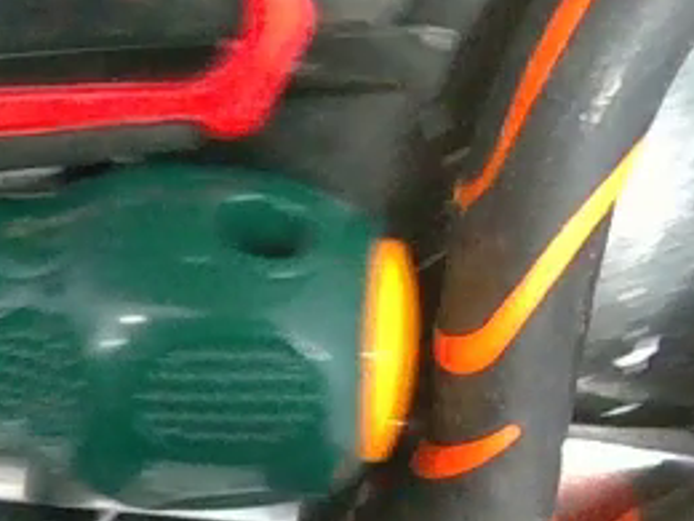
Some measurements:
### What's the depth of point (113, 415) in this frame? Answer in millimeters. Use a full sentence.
The distance from the camera to point (113, 415) is 107 mm.

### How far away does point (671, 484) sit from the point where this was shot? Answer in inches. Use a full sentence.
Point (671, 484) appears at a camera distance of 5.6 in.

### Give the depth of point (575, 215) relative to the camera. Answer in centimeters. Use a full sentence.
Looking through the camera, point (575, 215) is about 11.3 cm away.

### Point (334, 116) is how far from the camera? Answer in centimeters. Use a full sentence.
From the lens, point (334, 116) is about 12.3 cm away.

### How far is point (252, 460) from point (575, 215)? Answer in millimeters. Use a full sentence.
The vector from point (252, 460) to point (575, 215) has a length of 38 mm.

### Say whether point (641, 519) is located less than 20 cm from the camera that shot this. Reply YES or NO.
YES

